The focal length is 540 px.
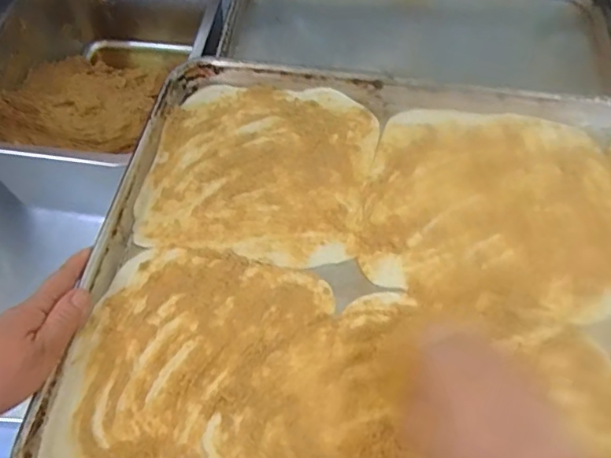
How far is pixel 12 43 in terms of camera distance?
617mm

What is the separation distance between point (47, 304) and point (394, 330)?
0.252 m

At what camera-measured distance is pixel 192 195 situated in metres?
0.459

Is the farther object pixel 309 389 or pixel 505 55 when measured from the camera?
pixel 505 55

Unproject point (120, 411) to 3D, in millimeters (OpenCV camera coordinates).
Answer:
(-130, 128, 368)

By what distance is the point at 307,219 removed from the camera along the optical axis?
45.4 centimetres

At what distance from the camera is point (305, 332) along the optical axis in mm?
401

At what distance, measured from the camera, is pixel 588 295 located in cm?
42.1

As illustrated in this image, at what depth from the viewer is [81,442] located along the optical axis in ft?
1.181

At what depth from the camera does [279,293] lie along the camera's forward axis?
0.416 m

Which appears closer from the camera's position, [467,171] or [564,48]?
[467,171]

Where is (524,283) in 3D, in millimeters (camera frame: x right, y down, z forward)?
(163, 41, 425)

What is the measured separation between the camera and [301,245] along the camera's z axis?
0.440 meters

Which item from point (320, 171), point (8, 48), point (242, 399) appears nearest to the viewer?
point (242, 399)

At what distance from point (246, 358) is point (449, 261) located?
17.4 centimetres

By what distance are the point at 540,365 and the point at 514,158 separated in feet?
0.591

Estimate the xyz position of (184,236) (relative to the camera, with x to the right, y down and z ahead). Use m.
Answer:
(-0.100, 0.006, 0.437)

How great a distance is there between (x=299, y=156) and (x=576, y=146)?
9.23 inches

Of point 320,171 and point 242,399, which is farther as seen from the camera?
point 320,171

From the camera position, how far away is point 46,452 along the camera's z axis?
352 mm

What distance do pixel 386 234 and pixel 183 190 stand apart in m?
0.176

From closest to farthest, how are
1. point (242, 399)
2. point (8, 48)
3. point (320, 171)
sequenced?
1. point (242, 399)
2. point (320, 171)
3. point (8, 48)

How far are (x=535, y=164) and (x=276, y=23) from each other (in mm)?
334
